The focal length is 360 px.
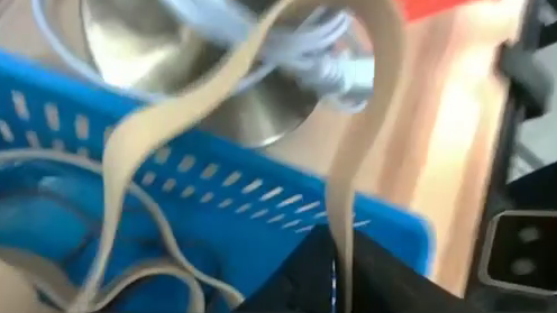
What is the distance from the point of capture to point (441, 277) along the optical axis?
0.194 meters

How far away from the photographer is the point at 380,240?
132mm

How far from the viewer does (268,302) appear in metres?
0.061

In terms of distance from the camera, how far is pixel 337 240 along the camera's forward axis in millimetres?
90

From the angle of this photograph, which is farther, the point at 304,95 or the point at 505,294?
the point at 505,294

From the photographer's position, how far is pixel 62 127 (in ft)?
0.352

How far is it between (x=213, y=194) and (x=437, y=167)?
13.8cm

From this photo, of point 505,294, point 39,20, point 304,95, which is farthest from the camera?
point 505,294

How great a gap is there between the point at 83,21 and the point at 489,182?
23.2cm

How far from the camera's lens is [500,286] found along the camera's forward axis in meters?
0.183

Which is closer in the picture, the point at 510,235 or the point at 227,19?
the point at 227,19

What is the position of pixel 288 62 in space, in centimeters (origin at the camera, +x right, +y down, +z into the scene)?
(0.3, -3.0, 11.9)

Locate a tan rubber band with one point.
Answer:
[389, 54]

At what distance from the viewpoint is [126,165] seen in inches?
3.58

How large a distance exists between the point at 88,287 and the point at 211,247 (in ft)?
0.145

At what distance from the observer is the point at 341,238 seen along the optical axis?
0.090m

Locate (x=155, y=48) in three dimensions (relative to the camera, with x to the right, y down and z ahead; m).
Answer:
(-0.046, -0.040, 0.143)

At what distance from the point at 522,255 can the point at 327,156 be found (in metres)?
0.119
